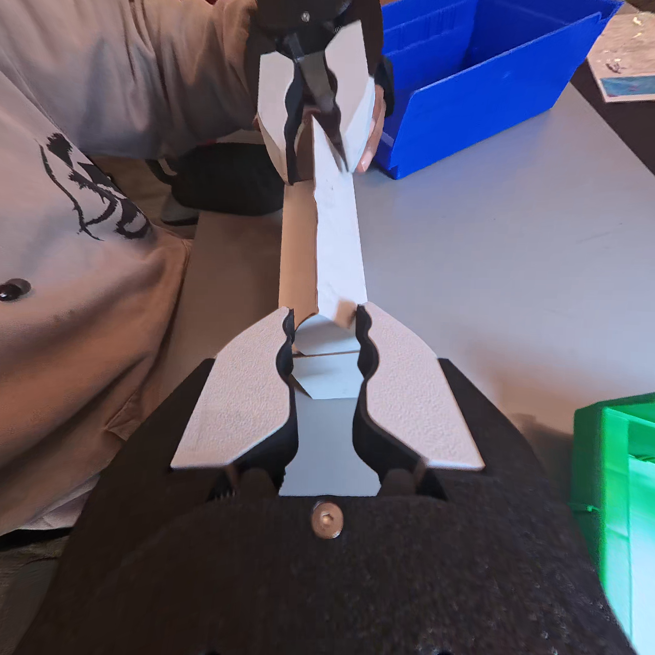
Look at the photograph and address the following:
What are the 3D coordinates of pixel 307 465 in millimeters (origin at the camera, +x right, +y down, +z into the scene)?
(-17, 112, 224)

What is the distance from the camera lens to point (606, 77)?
41.1cm

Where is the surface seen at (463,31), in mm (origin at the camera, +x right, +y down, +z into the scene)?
(215, -469, 435)

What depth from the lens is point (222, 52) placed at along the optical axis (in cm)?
28.4

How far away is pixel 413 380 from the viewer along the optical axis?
0.278ft

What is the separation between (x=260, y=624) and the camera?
0.04m

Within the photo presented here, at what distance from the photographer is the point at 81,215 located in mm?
262

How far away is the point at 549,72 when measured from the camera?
0.33 m

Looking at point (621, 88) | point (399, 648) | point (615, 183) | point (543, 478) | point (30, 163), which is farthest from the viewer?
point (621, 88)

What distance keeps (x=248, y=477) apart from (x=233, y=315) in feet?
0.84

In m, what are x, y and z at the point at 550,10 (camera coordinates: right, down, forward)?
(0.285, -0.406, 0.352)

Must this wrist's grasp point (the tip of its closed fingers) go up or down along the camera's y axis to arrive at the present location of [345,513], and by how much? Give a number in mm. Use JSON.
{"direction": "down", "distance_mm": 43}

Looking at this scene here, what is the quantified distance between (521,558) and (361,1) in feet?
0.94

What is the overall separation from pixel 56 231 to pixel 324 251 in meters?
0.26

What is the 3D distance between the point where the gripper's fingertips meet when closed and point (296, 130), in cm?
14.9

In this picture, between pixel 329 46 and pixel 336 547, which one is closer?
pixel 336 547

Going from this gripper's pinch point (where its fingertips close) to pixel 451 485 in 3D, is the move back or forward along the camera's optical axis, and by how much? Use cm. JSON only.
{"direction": "back", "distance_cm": 8.6}

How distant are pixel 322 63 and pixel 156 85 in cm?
23.7

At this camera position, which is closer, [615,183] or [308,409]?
[308,409]

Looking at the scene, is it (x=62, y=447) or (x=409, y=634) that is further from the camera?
(x=62, y=447)

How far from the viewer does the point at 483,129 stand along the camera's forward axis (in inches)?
14.19

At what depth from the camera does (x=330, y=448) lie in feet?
0.74

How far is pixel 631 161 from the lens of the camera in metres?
0.33

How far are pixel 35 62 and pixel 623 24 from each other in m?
0.86

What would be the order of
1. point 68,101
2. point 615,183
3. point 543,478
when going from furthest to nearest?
point 615,183 → point 68,101 → point 543,478

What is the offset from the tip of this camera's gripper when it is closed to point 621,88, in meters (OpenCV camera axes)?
(0.424, -0.336, 0.252)

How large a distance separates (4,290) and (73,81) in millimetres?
234
